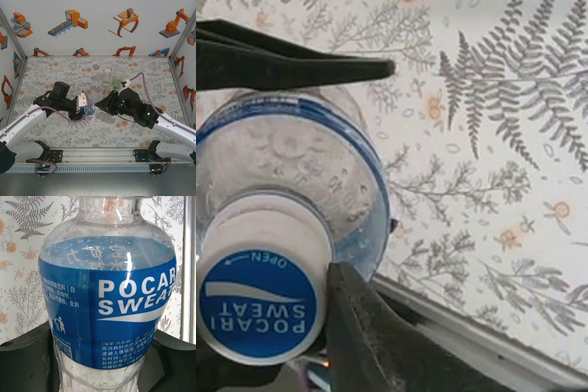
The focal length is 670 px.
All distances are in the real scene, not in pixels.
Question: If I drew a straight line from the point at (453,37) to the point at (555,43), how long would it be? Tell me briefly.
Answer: roughly 7.2 cm

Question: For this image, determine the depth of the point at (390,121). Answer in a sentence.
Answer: It's roughly 47.9 cm from the lens.

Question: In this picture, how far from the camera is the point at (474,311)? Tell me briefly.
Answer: 44.7 cm, roughly.

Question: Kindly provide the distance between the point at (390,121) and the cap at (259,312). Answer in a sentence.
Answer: I'd say 35.4 cm.

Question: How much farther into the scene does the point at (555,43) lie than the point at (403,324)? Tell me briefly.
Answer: Roughly 26.9 cm.

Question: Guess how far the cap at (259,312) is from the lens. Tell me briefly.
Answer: 13.4 cm or so.

